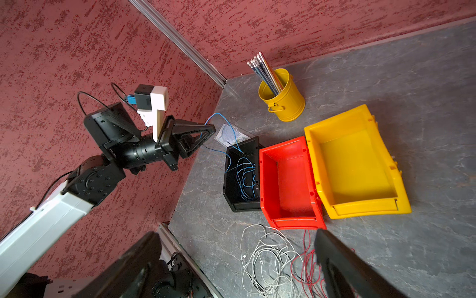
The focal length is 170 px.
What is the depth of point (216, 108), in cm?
82.6
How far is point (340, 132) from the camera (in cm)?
38.2
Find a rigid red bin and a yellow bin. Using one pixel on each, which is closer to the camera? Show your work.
Rigid red bin: pixel (291, 205), depth ≈ 41.6 cm
Yellow bin: pixel (286, 104), depth ≈ 45.7 cm
Depths: 41.6 < 45.7
Closer to the camera: rigid red bin
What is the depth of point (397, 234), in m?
0.286
